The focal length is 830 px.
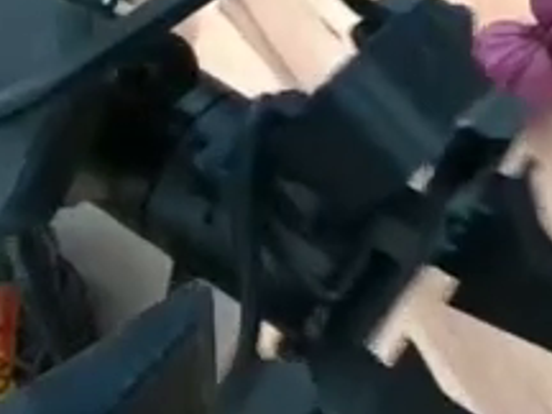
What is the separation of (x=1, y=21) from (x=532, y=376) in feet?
0.93

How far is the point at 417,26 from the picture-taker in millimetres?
211

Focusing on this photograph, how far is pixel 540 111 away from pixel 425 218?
153 mm

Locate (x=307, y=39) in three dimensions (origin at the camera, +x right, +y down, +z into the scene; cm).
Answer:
(2.2, -10.8, 52.9)

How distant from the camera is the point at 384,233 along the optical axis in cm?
23.5

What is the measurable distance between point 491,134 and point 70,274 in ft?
1.19

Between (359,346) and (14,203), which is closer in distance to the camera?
(14,203)

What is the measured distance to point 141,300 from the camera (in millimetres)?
568

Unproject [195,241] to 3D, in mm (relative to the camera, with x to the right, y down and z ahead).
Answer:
(-23, 10, 243)

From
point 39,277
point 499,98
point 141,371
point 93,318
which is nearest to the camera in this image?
point 141,371

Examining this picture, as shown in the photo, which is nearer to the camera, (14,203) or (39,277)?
(14,203)

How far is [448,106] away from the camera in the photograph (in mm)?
207

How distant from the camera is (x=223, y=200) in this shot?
234mm

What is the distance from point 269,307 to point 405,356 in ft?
0.14

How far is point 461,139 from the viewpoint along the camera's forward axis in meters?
0.27

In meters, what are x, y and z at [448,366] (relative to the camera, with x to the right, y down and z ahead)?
(0.086, 0.079, 0.404)

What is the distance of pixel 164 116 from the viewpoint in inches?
9.49

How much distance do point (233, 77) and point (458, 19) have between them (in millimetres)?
358

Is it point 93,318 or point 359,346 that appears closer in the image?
point 359,346

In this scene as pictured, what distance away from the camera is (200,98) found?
24.7 cm

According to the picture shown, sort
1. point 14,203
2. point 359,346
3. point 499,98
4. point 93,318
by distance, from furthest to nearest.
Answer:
1. point 93,318
2. point 499,98
3. point 359,346
4. point 14,203

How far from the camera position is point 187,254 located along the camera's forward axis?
249 millimetres
